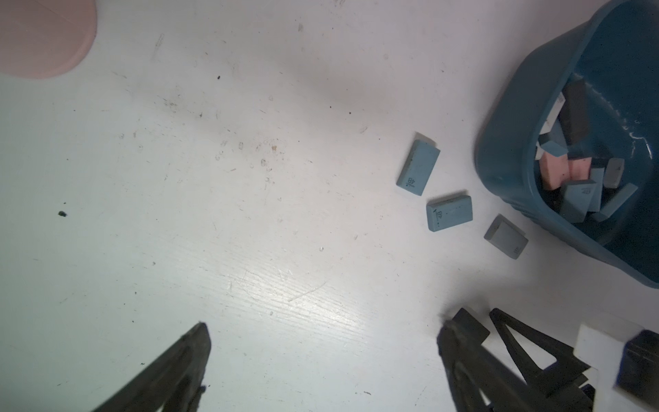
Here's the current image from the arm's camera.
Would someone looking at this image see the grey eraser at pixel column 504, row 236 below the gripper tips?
No.
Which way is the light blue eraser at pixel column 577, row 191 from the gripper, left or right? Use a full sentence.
Horizontally, the light blue eraser at pixel column 577, row 191 is offset from the gripper to the right.
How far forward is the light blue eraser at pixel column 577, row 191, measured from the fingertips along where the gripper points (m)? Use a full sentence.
In the pointing direction, the distance still to close between the jaws and the light blue eraser at pixel column 577, row 191 is 0.154 m.
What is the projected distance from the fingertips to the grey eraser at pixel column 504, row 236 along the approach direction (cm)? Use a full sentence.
Along where the gripper points, the separation between its tips and the grey eraser at pixel column 504, row 236 is 14.3 cm.
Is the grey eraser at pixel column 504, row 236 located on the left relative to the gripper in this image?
No
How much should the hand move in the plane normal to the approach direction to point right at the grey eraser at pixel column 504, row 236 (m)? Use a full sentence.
In gripper coordinates, pointing the fingers straight at the grey eraser at pixel column 504, row 236 calls for a shift of 0.191 m right and 0.053 m down.
